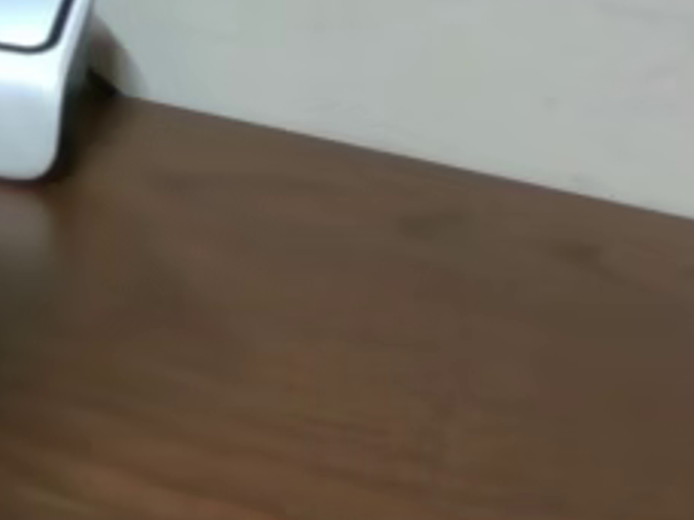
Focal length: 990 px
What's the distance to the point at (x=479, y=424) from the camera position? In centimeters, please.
The camera is 40.2 cm from the point at (x=479, y=424).
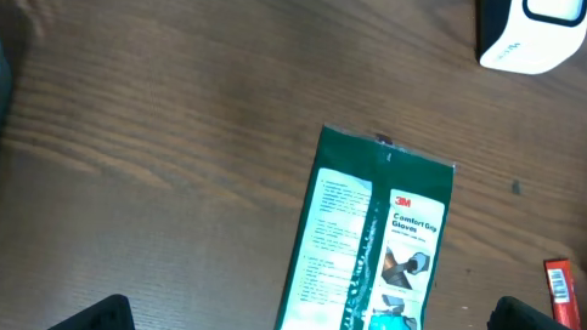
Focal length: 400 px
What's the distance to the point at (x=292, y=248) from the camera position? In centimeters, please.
The camera is 35.0 cm from the point at (x=292, y=248).
